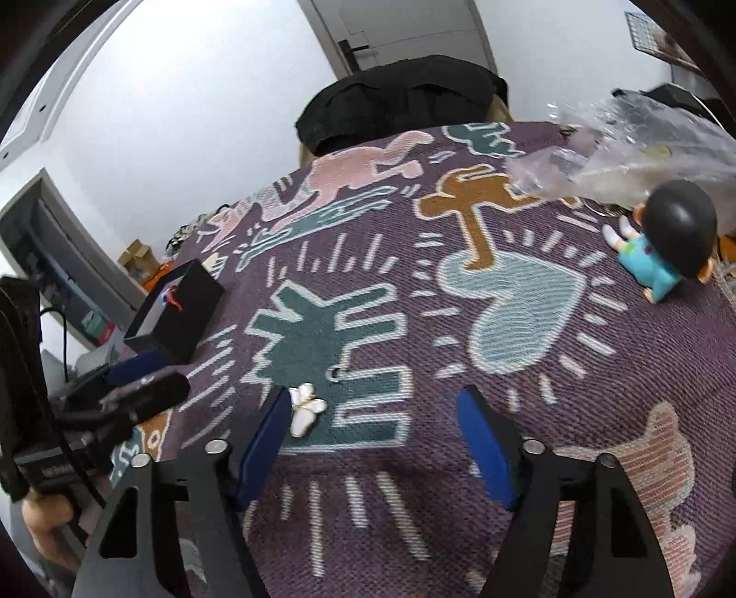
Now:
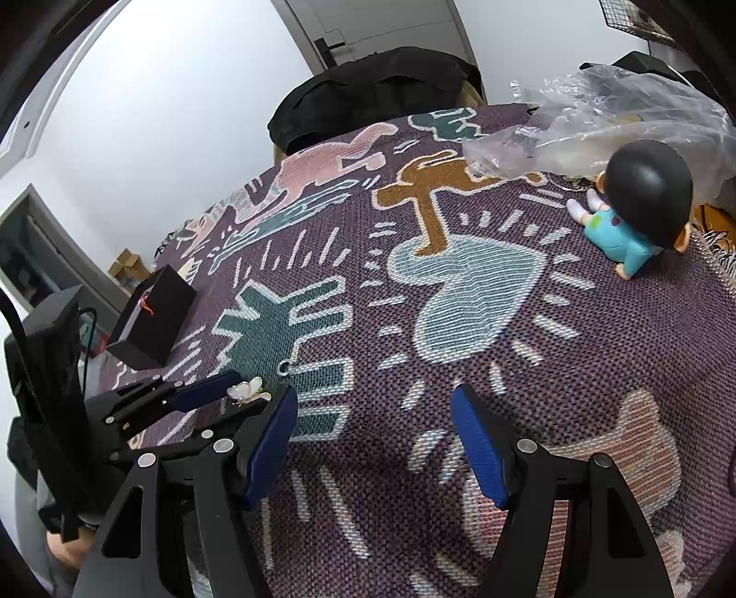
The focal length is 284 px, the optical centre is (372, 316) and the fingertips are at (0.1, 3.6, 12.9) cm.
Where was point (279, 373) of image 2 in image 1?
[329, 379]
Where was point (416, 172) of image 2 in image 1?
[457, 184]
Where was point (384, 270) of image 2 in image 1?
[435, 281]
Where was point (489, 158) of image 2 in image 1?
[534, 179]
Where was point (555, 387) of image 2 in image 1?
[597, 397]
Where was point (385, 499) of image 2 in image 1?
[447, 502]
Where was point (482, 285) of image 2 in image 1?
[531, 302]
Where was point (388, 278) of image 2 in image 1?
[440, 289]
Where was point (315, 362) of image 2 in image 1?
[369, 369]
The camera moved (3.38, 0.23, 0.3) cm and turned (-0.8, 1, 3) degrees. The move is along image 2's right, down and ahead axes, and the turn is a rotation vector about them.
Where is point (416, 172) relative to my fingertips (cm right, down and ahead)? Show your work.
In image 1: (457, 184)
Lens distortion: too large to triangulate
Depth ≈ 28.6 cm
Right of the camera ≈ 5.0 cm
Down from the camera ≈ -16.2 cm
Offset = (right, down, depth) − fingertips = (5.0, -16.2, 28.6) − (0.1, 3.6, 12.9) = (4.9, -19.8, 15.7) cm
Would closing now pinch that exact spot? no
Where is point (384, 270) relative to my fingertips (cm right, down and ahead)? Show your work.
In image 1: (435, 281)
Lens distortion: small
With the camera's turn undone = (435, 281) rotated by (0.8, -1, -3) degrees = (428, 274)
Shift in x = 428 − 384 = 44 px
Pixels from centre = 428 − 372 = 56 px
Depth = (focal length × move right − pixels from centre × move ahead) ÷ shift = (284 × 3.38 − 56 × 0.3) ÷ 44 = (959.92 − 16.8) ÷ 44 = 943.12 ÷ 44 = 21.4 cm
Right of the camera = (x − centre x) × depth ÷ focal length = (384 − 372) × 21.4 ÷ 284 = 0.9 cm
Down from the camera = (y − centre y) × depth ÷ focal length = (270 − 316) × 21.4 ÷ 284 = -3.5 cm
Offset = (right, down, depth) − fingertips = (0.9, -3.5, 21.4) − (0.1, 3.6, 12.9) = (0.8, -7.1, 8.5) cm
Would closing now pinch that exact spot? no
